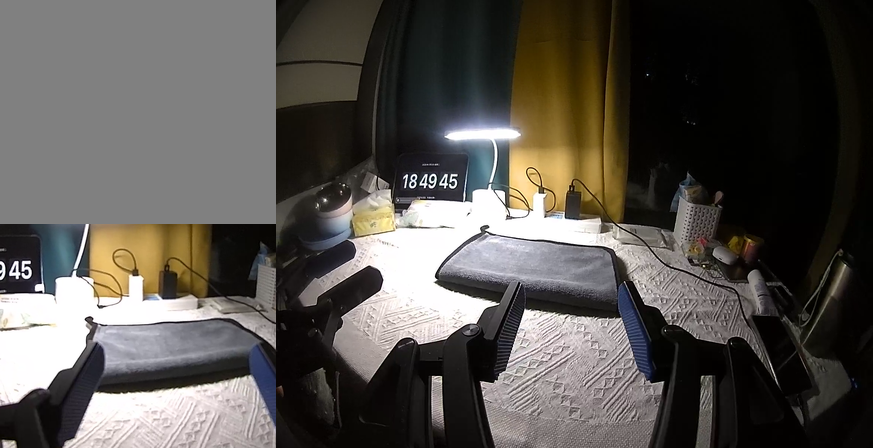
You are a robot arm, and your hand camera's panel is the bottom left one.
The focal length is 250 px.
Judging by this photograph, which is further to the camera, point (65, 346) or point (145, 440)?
point (65, 346)

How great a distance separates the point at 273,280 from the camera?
56.9 cm

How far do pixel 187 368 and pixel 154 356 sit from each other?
0.062 metres

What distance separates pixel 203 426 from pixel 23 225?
1.899ft

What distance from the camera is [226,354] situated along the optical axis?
340 mm

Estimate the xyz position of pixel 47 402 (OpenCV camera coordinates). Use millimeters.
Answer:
(-31, 24, 79)

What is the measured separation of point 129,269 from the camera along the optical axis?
0.612 m

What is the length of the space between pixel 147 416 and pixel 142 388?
0.174 ft

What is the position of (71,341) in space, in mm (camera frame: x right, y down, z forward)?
(-116, 12, 420)

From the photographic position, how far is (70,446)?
21.9cm

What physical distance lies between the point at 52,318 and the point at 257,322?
44.1cm

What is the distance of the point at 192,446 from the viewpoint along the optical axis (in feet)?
0.734

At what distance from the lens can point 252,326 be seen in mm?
492

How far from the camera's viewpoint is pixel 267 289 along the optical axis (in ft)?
1.982

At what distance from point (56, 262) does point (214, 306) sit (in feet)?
1.356

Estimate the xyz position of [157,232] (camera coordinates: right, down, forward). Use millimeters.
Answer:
(45, -255, 568)

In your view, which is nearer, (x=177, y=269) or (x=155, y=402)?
(x=155, y=402)

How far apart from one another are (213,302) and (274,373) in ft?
1.801

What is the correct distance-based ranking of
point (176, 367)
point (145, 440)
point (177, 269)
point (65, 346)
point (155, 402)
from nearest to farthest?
1. point (145, 440)
2. point (155, 402)
3. point (176, 367)
4. point (65, 346)
5. point (177, 269)

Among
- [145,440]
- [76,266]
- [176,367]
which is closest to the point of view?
[145,440]

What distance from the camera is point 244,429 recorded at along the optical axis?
237mm

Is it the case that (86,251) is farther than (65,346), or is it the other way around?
(86,251)

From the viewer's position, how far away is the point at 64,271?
585 mm
